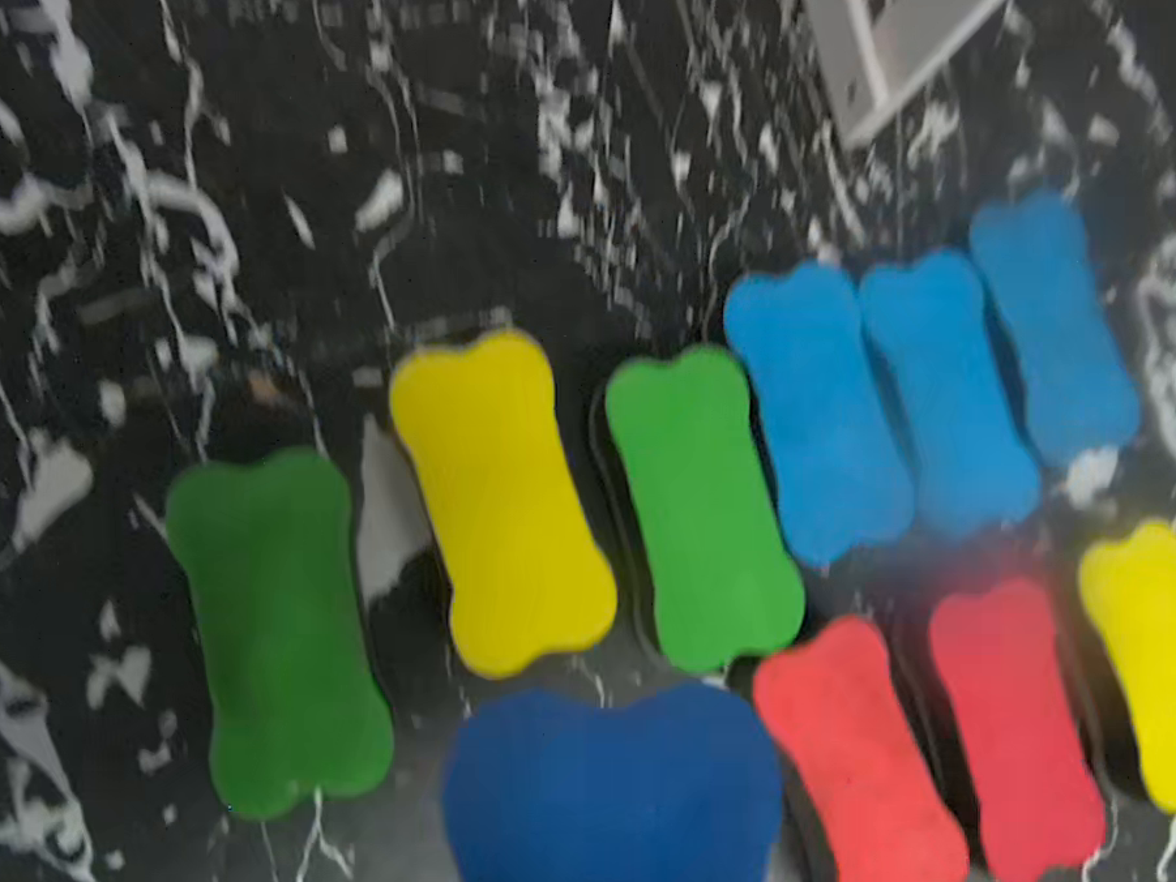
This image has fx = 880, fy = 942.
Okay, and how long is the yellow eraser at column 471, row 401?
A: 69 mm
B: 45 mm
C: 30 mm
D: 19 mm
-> A: 69 mm
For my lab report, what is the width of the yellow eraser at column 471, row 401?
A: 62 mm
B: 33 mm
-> B: 33 mm
